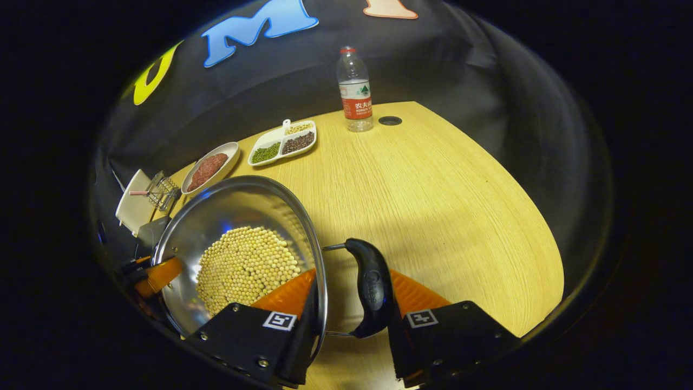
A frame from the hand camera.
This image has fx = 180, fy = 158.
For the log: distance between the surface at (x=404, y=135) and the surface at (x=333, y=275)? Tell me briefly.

Straight line: 30.9 cm.

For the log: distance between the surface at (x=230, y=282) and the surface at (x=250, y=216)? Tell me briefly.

Straight line: 10.6 cm.

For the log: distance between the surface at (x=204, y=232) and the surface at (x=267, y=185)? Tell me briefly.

Straight line: 15.6 cm.

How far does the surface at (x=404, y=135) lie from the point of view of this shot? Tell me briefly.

31.6 cm.

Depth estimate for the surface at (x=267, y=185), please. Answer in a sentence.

Its depth is about 17.0 cm.

